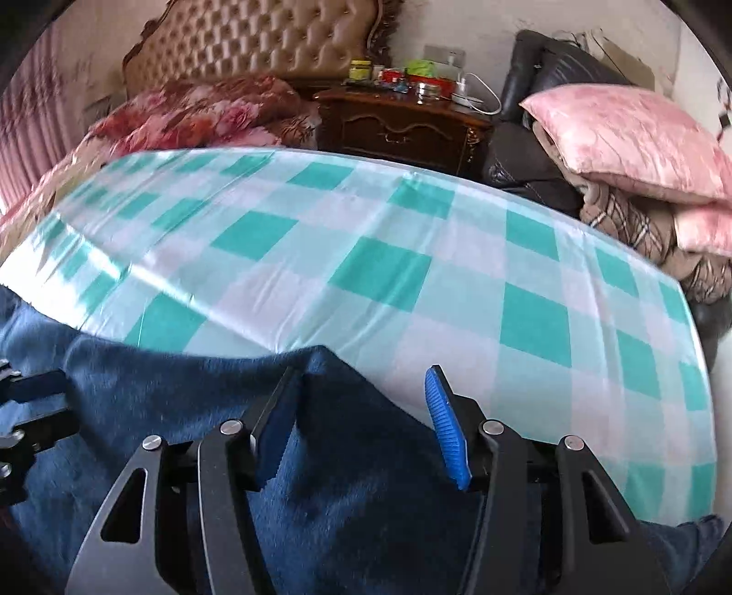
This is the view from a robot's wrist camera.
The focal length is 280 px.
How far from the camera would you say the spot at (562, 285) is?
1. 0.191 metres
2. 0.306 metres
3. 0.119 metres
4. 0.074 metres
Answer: 1
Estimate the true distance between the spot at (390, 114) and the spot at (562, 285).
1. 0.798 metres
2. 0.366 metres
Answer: 1
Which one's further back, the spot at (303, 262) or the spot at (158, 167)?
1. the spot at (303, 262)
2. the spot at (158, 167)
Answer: 2
